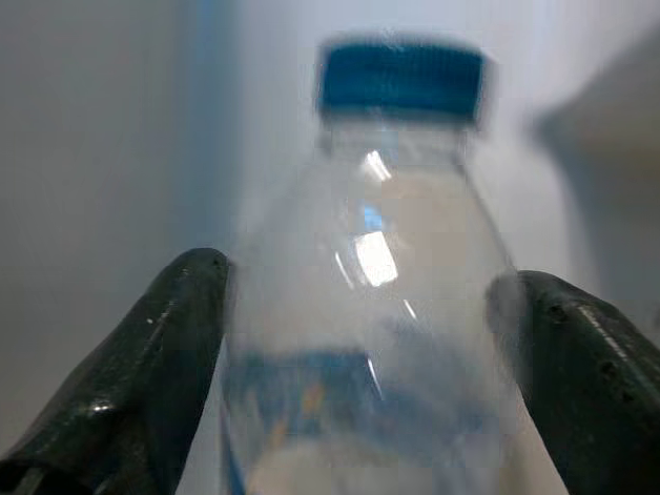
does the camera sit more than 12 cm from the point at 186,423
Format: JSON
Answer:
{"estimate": false}
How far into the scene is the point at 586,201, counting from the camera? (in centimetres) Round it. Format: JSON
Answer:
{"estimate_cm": 11}
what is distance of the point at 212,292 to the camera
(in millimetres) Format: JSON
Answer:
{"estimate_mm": 83}
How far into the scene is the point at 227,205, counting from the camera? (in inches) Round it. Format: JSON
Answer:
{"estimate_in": 5}
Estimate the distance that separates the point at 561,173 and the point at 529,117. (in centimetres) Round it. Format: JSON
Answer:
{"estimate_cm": 2}
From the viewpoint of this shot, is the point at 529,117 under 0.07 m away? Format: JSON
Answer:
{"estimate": false}
